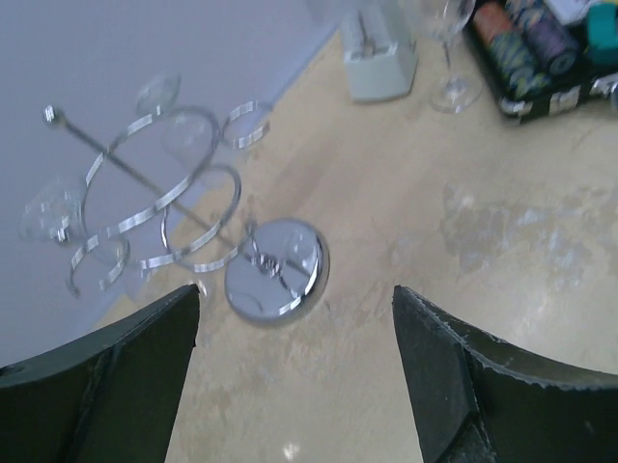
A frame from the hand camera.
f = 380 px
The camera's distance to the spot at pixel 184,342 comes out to 13.0 centimetres.
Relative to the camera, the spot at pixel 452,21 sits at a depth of 41.8 centimetres.
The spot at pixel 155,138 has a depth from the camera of 59.2 centimetres.
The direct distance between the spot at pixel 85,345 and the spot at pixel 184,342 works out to 4.5 centimetres.
